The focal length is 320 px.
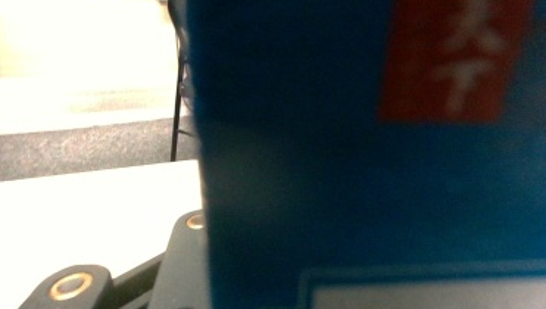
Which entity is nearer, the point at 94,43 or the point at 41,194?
the point at 41,194

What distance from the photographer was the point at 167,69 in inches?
60.94

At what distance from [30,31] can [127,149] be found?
560 millimetres

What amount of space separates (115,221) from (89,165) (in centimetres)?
103.4

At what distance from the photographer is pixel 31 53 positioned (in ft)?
4.138

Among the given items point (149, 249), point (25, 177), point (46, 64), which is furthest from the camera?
point (46, 64)

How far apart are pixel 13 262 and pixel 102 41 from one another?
1239 millimetres

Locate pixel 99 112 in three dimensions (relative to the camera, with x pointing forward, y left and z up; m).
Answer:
(1.550, 0.838, 0.203)

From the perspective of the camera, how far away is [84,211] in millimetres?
403

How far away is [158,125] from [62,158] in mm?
425

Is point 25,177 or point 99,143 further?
point 99,143

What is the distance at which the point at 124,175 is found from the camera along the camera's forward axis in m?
0.459

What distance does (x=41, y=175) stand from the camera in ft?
3.958

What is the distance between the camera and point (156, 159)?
1.374 metres

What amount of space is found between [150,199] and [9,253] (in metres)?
0.153

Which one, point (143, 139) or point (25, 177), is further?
point (143, 139)

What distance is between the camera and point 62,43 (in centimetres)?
128.0

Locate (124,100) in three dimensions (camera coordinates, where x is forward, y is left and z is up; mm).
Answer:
(1551, 718, 260)

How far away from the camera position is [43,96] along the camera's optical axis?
1413 mm

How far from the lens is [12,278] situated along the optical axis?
1.084 ft

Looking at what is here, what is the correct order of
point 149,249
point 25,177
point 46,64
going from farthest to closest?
point 46,64 → point 25,177 → point 149,249

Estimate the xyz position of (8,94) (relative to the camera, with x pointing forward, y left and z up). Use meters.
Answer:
(1.364, 1.122, 0.253)

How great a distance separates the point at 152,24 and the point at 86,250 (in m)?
1.262
